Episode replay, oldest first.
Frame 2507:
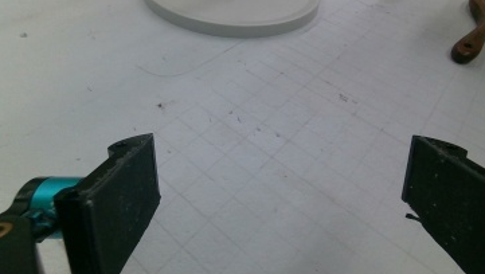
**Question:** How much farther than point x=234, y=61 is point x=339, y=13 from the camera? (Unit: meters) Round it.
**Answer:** Approximately 0.08 m.

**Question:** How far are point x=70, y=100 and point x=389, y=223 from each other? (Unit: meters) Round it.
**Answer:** Approximately 0.23 m.

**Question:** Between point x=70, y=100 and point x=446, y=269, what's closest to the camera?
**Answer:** Point x=446, y=269.

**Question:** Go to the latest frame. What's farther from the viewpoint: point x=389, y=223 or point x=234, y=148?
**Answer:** Point x=234, y=148.

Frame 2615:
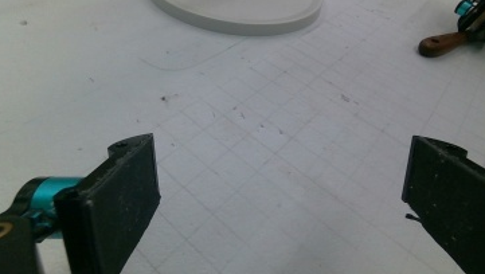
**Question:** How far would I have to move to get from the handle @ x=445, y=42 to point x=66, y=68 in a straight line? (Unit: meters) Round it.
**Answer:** Approximately 0.37 m.

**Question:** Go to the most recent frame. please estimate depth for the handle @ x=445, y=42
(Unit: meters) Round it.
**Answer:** Approximately 0.31 m.

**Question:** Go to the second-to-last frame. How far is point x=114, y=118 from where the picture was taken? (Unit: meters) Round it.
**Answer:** Approximately 0.21 m.

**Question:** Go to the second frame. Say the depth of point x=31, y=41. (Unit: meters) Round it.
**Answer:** Approximately 0.24 m.

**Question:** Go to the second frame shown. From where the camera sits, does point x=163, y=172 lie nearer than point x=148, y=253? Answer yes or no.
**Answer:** No.

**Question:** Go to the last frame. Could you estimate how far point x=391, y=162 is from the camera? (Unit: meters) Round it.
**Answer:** Approximately 0.20 m.

